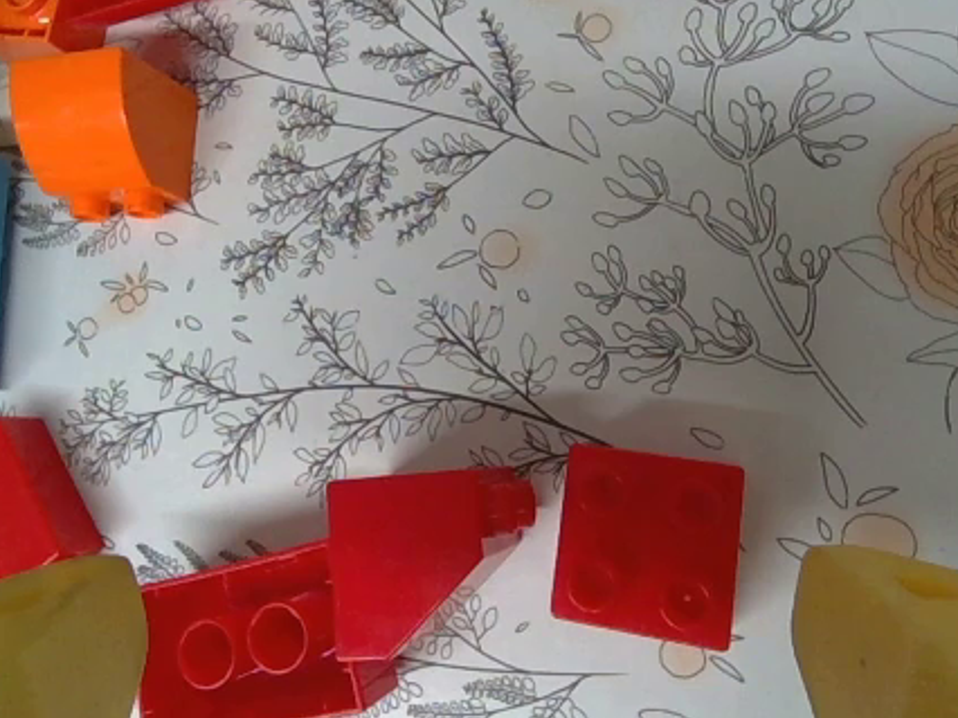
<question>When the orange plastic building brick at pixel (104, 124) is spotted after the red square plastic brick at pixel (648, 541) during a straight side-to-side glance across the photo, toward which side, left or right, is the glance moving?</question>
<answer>left</answer>
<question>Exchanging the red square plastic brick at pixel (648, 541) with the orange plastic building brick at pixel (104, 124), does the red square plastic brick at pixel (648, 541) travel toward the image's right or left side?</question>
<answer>left</answer>
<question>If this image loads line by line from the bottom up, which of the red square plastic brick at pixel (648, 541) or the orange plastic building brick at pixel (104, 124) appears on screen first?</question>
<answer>the red square plastic brick</answer>
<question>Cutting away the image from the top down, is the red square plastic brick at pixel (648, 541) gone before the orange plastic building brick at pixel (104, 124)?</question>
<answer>no</answer>
